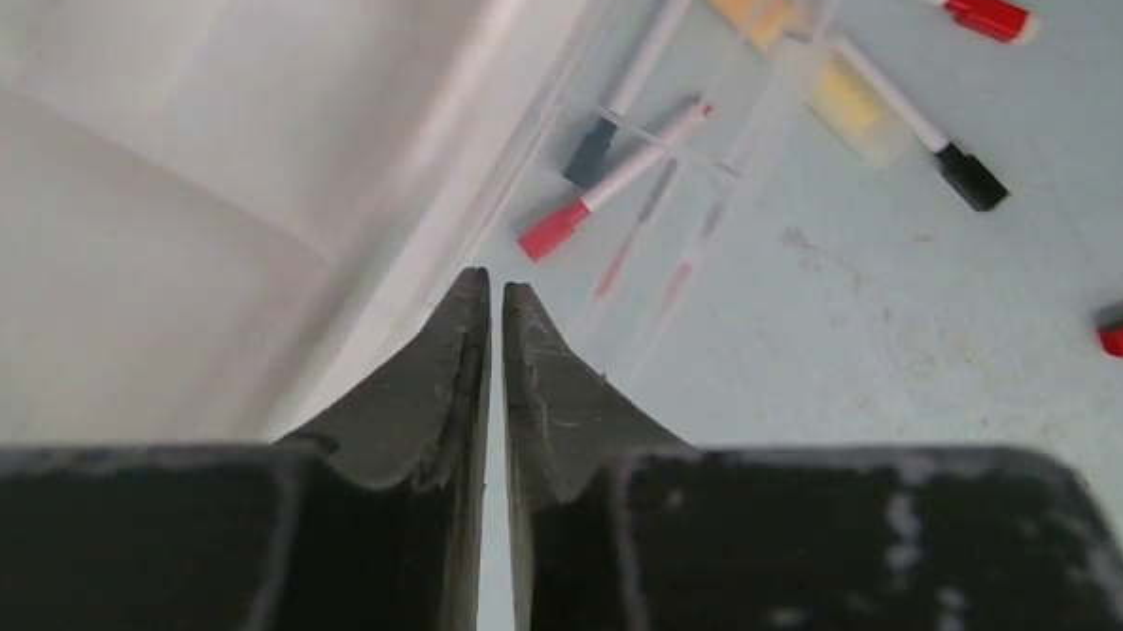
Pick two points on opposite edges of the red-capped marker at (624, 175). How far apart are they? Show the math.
Real size ≈ 10.6 cm
Edge pixels: (524, 252), (712, 109)
Size in pixels = sqrt((712 - 524)^2 + (252 - 109)^2) = 236 px
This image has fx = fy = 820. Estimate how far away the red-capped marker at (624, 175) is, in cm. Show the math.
Depth = focal length * real size / size in pixels = 820 * 10.6 / 236 = 36.8 cm
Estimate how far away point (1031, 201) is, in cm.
35.4
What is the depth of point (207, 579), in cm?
3.0
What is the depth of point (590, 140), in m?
0.367
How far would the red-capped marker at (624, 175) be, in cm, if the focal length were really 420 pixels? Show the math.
Depth = focal length * real size / size in pixels = 420 * 10.6 / 236 = 18.9 cm
